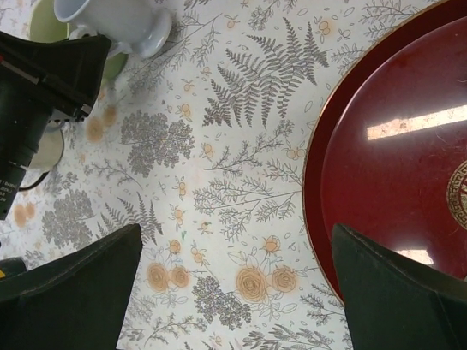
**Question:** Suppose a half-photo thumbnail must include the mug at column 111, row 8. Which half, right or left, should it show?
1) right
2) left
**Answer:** 2

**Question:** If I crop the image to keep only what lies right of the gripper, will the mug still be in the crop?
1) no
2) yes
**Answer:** 1

